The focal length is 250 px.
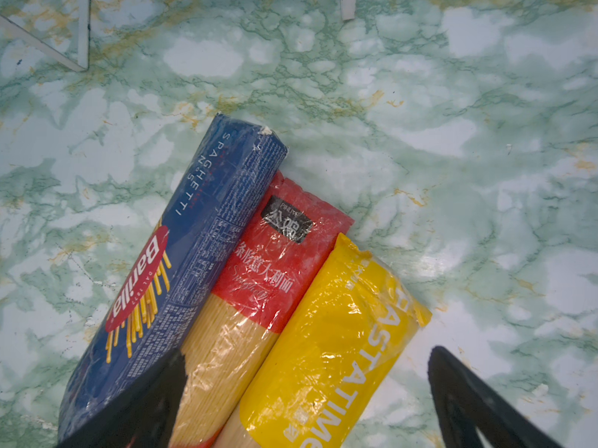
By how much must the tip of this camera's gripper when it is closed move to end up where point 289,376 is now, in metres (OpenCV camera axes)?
(-0.008, 0.054, 0.086)

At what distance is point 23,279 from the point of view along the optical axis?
0.893 ft

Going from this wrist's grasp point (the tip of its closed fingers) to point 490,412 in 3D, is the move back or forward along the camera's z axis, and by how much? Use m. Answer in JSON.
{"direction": "back", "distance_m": 0.033}

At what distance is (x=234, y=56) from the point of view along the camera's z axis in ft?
0.786

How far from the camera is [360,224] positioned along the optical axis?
210mm

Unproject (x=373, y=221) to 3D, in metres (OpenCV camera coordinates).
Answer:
(0.063, -0.002, 0.208)

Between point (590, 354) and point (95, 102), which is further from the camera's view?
point (95, 102)

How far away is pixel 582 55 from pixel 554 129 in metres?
0.059

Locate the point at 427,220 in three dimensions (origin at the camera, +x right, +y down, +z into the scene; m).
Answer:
(0.104, -0.003, 0.200)

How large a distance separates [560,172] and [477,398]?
207 mm

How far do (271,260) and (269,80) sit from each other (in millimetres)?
157

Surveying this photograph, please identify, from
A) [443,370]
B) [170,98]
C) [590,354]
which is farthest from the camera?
[170,98]

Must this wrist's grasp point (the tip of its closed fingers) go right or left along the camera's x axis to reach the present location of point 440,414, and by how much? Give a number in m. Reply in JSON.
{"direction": "right", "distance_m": 0.045}

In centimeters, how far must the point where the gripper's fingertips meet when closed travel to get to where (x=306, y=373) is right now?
9.8

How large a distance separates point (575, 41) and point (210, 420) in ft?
1.288

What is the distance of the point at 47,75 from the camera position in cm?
28.2

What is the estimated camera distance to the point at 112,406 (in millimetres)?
67

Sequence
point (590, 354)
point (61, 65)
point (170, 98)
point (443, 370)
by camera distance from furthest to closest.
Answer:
point (61, 65) > point (170, 98) > point (590, 354) > point (443, 370)

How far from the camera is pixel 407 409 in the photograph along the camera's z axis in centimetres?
19.7

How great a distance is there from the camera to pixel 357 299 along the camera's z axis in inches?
7.02

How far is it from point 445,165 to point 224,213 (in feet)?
0.576

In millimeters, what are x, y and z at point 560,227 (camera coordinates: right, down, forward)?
(196, 2, 182)

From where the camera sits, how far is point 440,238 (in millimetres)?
198

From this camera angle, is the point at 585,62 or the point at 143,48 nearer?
the point at 585,62

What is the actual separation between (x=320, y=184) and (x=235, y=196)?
78 millimetres

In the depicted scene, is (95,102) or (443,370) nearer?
(443,370)

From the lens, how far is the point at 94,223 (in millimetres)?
260
